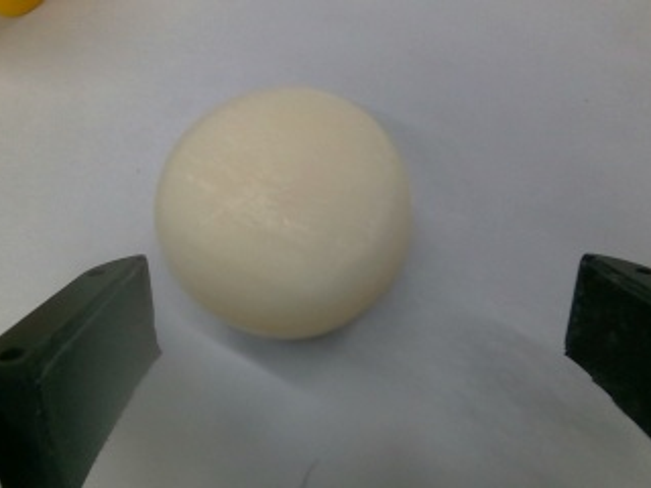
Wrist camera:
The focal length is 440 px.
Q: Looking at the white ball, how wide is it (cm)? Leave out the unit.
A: 6.4
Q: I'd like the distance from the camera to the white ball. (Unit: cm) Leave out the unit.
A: 10.7
